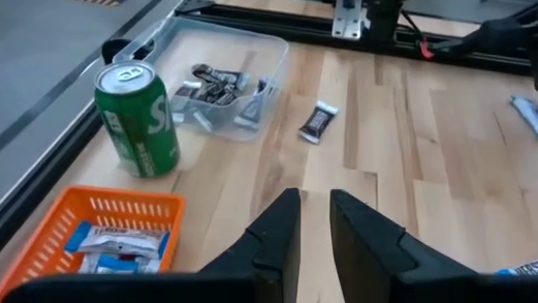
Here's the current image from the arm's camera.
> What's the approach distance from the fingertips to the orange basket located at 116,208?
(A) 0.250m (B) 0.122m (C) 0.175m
C
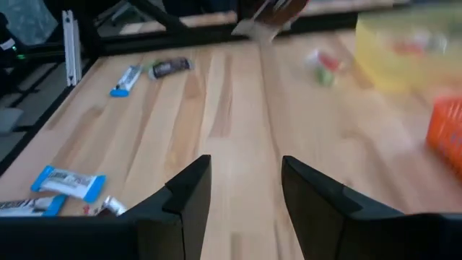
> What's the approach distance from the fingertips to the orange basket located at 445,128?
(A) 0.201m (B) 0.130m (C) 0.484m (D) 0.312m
B
